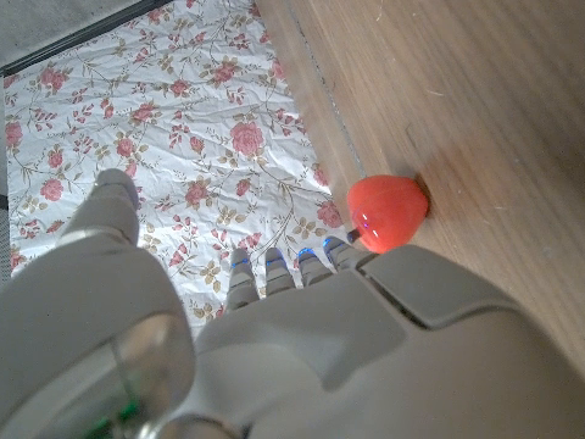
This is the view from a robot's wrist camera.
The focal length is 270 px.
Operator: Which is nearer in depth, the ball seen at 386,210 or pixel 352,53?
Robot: The ball seen at 386,210.
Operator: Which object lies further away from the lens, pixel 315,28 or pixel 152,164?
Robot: Pixel 152,164.
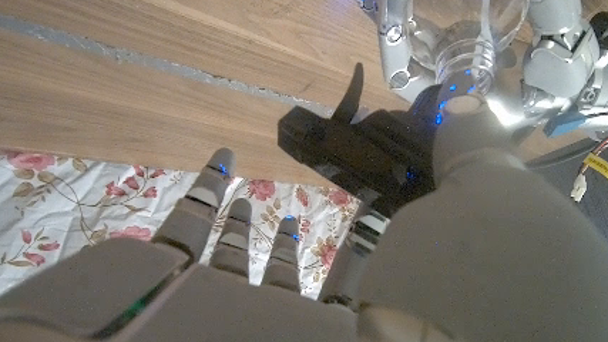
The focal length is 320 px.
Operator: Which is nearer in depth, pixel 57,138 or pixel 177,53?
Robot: Pixel 177,53.
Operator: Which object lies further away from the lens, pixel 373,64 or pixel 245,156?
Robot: Pixel 245,156.
